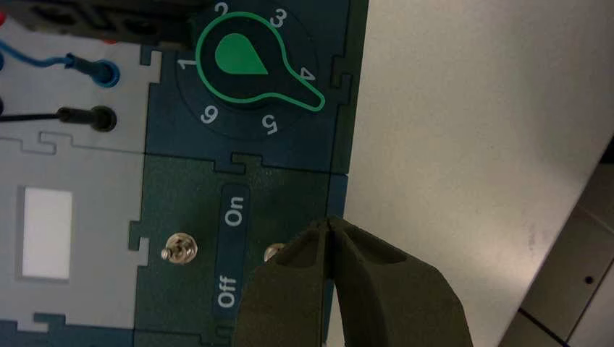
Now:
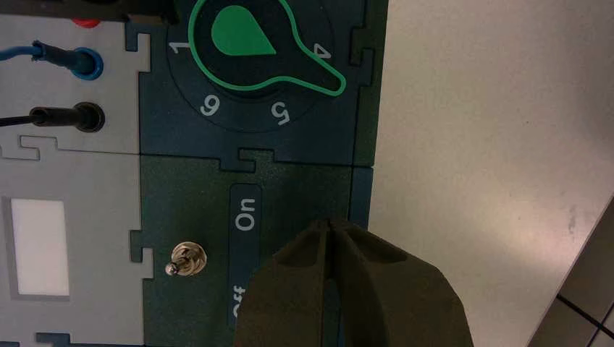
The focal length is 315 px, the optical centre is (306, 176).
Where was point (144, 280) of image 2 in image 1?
[139, 267]
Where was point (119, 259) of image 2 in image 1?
[117, 248]
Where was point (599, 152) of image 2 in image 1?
[554, 176]
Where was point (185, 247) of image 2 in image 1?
[179, 238]
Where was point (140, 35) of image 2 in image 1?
[154, 52]
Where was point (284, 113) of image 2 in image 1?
[272, 125]
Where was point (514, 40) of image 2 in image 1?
[480, 74]
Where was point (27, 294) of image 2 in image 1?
[30, 276]
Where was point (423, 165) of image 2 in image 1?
[398, 180]
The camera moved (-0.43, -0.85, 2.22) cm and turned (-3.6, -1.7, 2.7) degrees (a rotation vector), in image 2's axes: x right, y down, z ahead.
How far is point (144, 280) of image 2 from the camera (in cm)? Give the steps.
In image 1: (139, 267)
Lens distortion: small
Corrected for the turn = (139, 267) rotated by (3.6, 1.7, -2.7) degrees = (157, 252)
Disparity in y = 252 - 280 = -28 px
Pixels from centre = 252 - 176 = 76 px
Depth = (focal length * move down - pixels from centre * move ahead) / disparity = (315 * (-0.85) - 76 * 2.22) / (-28) = (-267.75 - 168.72) / (-28) = -436.47 / (-28) = 15.6 cm
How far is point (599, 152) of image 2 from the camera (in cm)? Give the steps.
In image 1: (554, 176)
Lens distortion: small
Corrected for the turn = (554, 176) rotated by (3.6, 1.7, -2.7) degrees = (570, 144)
Disparity in x = 570 - 599 = -29 px
Pixels from centre = 570 - 306 = 264 px
Depth = (focal length * move right - pixels from centre * move ahead) / disparity = (315 * (-0.43) - 264 * 2.22) / (-29) = (-135.45 - 586.08) / (-29) = -721.53 / (-29) = 24.9 cm
